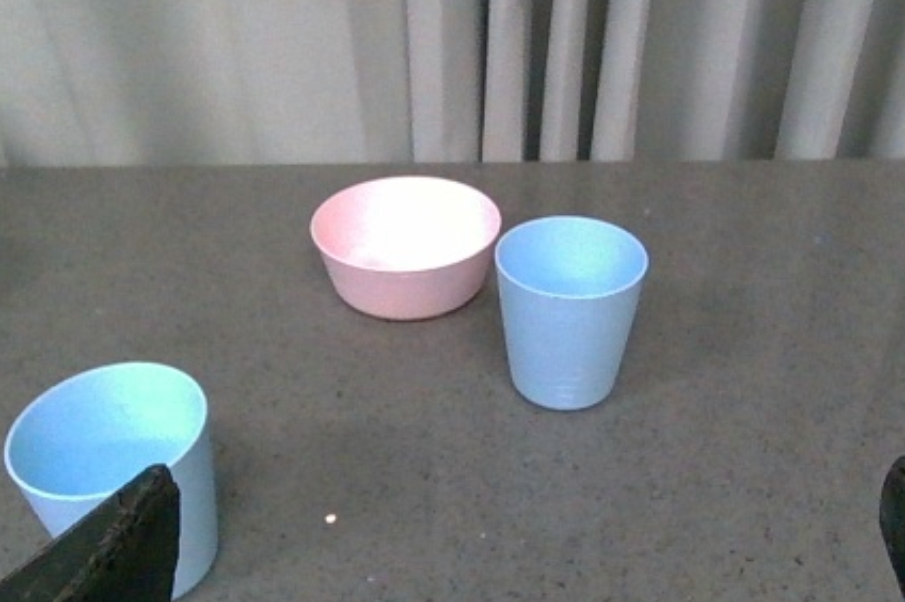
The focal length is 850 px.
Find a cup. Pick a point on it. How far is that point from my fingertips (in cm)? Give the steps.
Where the fingertips would meet: pixel (524, 485), depth ≈ 10.0 cm
Cup: pixel (573, 272), depth ≈ 46.5 cm
Ahead = object depth - fingertip depth = 46.5 - 10.0 = 36.5 cm
Right of the fingertips ≈ 5.5 cm
Down from the fingertips ≈ -3.4 cm
Distance = √(ahead² + right² + down²) = √(36.5² + 5.5² + (-3.4)²) = 37.1 cm
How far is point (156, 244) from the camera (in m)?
0.60
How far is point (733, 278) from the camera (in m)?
0.55
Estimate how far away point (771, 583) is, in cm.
35.5
